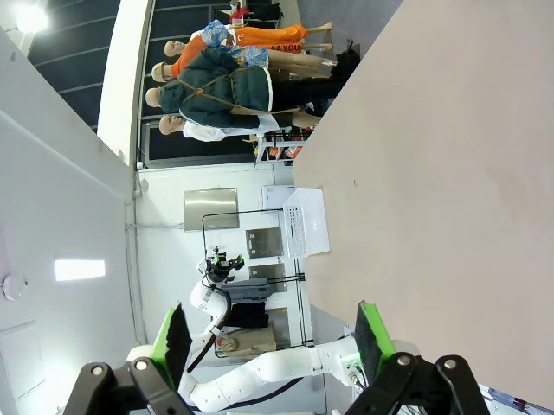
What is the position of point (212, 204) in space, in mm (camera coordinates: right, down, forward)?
(-918, -210, 4247)

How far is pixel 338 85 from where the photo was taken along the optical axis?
2.228 metres

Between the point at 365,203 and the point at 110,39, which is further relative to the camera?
the point at 110,39

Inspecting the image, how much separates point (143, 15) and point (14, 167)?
366.6 cm

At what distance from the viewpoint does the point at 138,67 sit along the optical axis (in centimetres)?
391.0

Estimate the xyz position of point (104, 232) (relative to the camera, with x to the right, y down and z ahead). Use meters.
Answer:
(-1.914, 0.135, 3.071)

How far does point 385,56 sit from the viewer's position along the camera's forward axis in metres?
0.506

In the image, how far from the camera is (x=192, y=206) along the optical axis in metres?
4.196

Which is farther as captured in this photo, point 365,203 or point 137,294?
point 137,294

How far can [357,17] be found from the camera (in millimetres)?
2161

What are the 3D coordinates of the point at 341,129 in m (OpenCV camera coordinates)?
(0.156, -0.228, 0.759)

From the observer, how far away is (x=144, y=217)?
4.057 meters

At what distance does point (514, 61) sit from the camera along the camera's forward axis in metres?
0.242

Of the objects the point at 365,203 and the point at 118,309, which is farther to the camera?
the point at 118,309

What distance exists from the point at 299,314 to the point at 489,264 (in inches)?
161.92

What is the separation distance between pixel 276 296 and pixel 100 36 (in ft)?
15.545

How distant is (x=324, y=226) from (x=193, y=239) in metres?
3.468

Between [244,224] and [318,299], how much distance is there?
3248mm

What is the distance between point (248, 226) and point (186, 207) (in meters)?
0.904

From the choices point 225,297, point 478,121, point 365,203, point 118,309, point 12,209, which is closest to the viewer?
point 478,121

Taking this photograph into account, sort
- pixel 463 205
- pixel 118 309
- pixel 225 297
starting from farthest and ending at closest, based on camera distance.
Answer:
1. pixel 118 309
2. pixel 225 297
3. pixel 463 205

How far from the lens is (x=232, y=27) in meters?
2.476

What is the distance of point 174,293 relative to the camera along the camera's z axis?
156.85 inches
